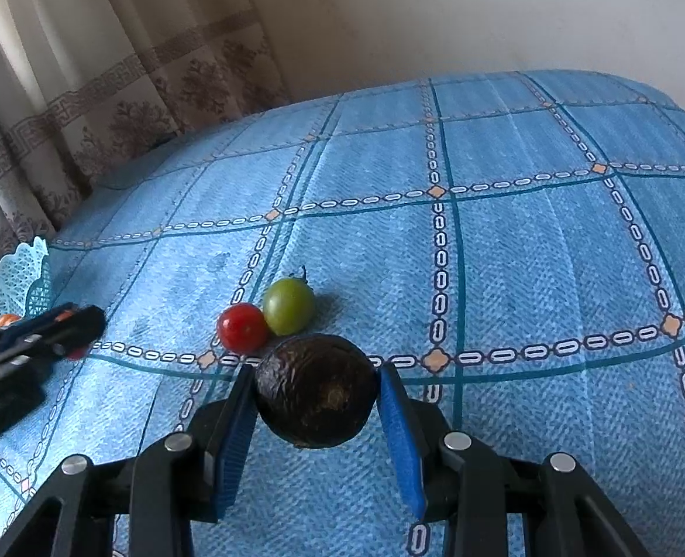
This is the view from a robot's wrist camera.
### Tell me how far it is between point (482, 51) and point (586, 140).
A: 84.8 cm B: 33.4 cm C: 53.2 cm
A

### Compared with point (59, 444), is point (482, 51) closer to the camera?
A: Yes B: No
B

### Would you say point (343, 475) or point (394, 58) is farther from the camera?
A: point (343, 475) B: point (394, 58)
B

